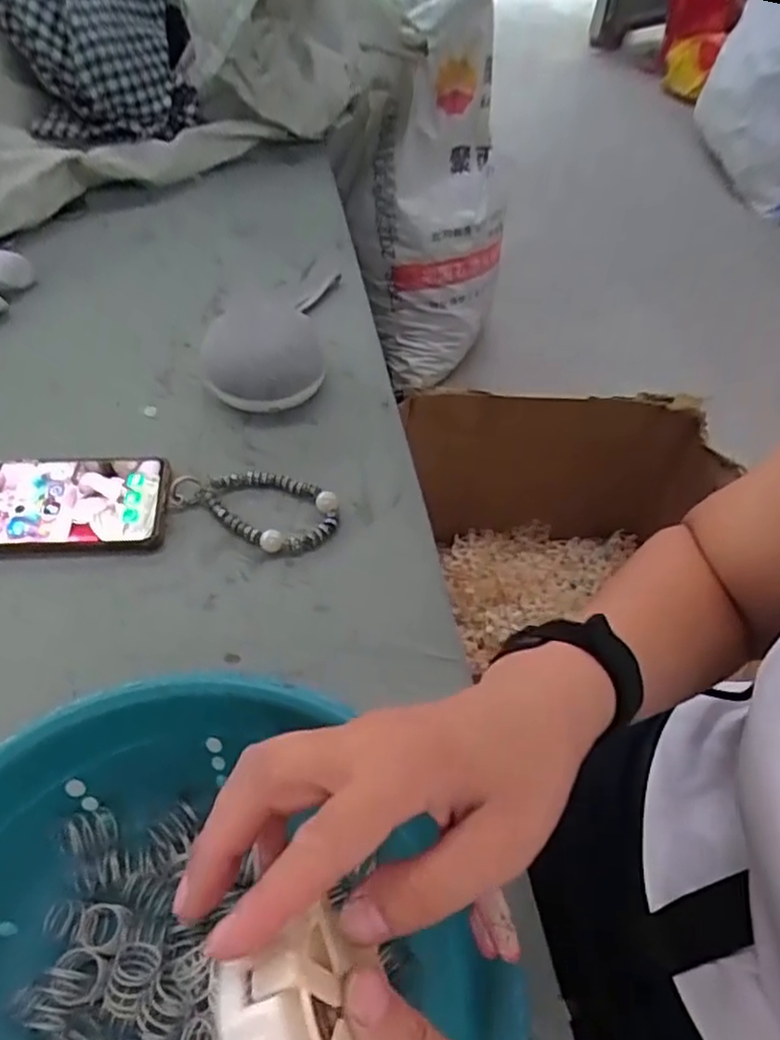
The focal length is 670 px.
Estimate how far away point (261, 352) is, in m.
0.527
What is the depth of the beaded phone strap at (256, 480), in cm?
48.4
